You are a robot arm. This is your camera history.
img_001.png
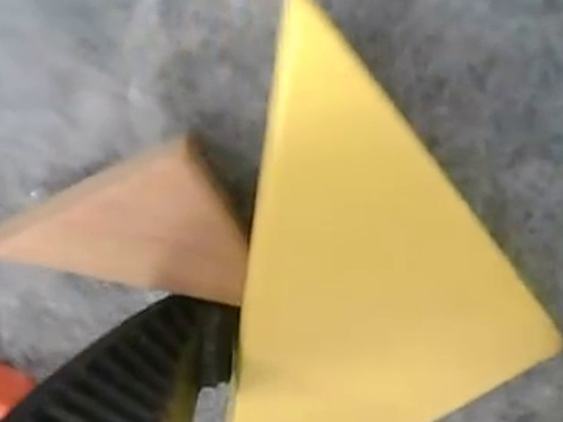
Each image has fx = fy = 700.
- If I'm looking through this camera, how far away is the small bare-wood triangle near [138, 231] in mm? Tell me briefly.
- Looks like 104 mm.
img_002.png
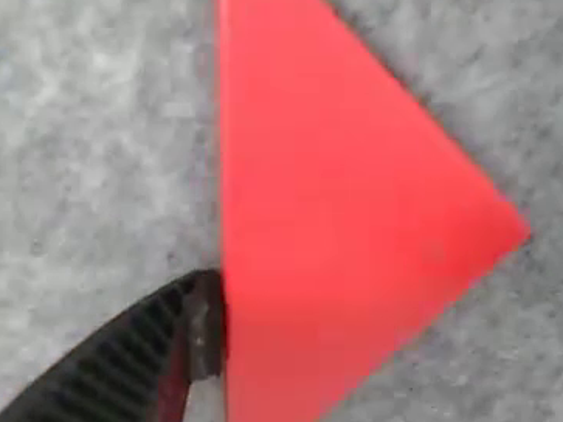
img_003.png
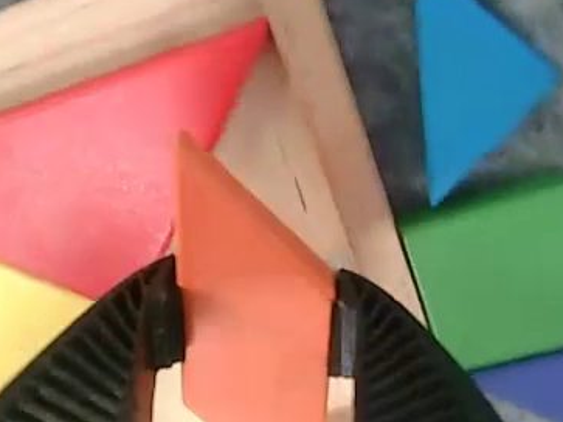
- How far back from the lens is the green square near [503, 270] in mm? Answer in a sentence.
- The green square near [503, 270] sits about 145 mm away.
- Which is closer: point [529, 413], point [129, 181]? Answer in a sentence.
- Point [129, 181] is closer.
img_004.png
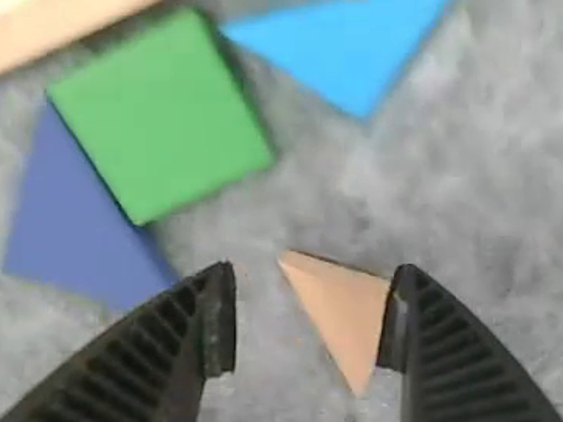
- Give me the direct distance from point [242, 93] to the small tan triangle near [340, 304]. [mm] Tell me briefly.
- About 59 mm.
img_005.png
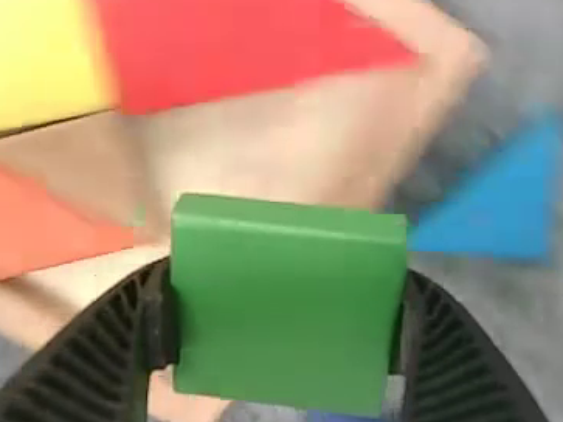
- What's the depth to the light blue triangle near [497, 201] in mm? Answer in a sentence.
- It's roughly 173 mm from the lens.
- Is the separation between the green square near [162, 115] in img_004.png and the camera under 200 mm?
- Yes
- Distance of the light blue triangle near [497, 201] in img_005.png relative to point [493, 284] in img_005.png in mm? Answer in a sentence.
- It comes to 26 mm.
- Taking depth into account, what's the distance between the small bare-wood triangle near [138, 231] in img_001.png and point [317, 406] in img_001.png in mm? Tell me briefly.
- Straight line: 41 mm.
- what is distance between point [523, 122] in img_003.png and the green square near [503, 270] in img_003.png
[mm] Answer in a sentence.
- They're about 30 mm apart.
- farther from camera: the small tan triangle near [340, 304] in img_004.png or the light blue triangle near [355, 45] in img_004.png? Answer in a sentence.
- The small tan triangle is more distant.
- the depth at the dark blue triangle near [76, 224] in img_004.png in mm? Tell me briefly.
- Depth: 165 mm.
